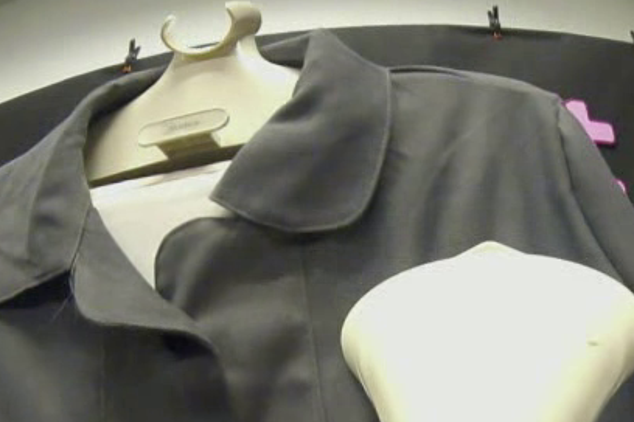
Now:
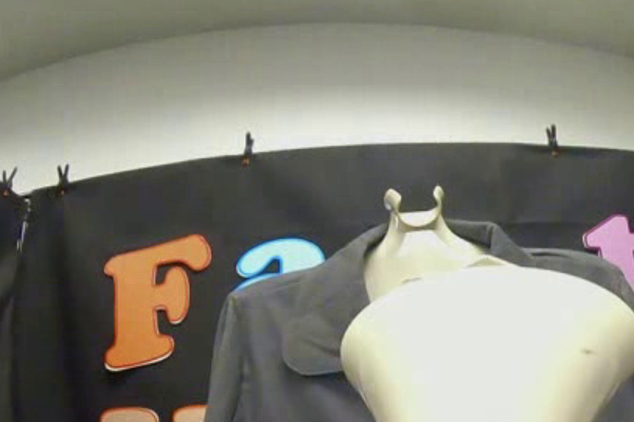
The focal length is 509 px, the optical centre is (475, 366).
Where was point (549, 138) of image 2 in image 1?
[490, 20]
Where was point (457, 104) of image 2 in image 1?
[394, 3]
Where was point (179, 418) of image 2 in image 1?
hidden
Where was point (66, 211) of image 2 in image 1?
out of view
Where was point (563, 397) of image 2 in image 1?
moved
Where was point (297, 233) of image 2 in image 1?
hidden
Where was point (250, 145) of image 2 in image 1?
[135, 51]
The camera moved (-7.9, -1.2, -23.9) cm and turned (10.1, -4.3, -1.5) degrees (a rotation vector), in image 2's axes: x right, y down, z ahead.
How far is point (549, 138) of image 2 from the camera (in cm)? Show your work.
Same point in image 1: (490, 20)
Lens distortion: too large to triangulate
Estimated depth ≈ 134.0 cm
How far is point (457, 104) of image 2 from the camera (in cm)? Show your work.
Same point in image 1: (394, 3)
Lens distortion: too large to triangulate
Estimated depth ≈ 206.9 cm
